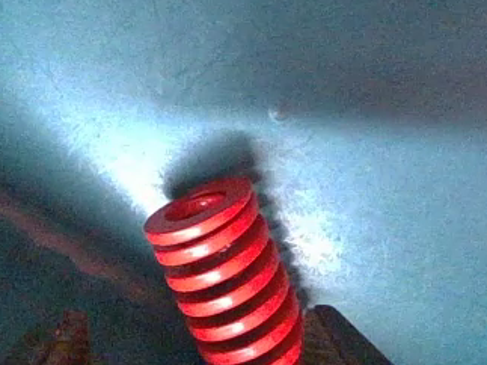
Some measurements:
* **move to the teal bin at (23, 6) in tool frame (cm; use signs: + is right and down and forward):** -4.8, -3.1, +8.6
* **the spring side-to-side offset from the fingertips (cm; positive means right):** +0.4
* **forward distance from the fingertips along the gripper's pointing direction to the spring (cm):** 4.2
